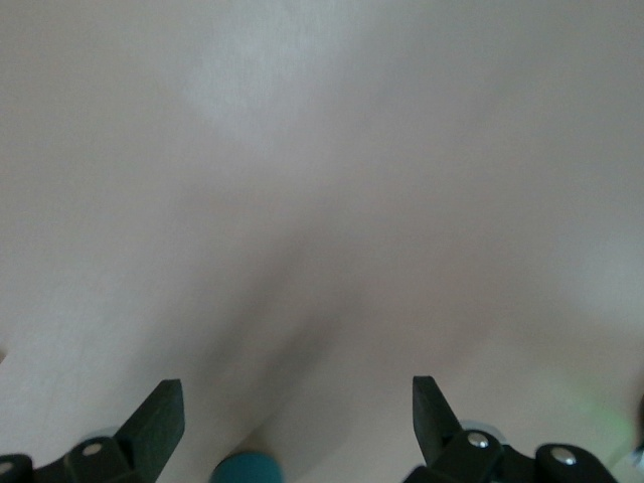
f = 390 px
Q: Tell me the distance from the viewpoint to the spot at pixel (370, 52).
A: The estimated depth of the spot at pixel (370, 52) from the camera is 31.7 cm.
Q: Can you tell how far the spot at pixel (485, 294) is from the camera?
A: The camera depth at the spot at pixel (485, 294) is 39.5 cm.
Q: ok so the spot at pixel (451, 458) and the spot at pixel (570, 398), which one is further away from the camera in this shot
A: Of the spot at pixel (451, 458) and the spot at pixel (570, 398), the one farther from the camera is the spot at pixel (570, 398).
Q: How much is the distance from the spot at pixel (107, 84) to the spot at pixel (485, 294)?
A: Taking depth into account, the spot at pixel (107, 84) and the spot at pixel (485, 294) are 38.3 cm apart.
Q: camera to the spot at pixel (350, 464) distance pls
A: As far as I can tell, the spot at pixel (350, 464) is 41.7 cm from the camera.
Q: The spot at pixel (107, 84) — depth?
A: The camera sees the spot at pixel (107, 84) at a depth of 28.8 cm.
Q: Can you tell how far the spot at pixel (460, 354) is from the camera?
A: The spot at pixel (460, 354) lies at roughly 40.7 cm from the camera.
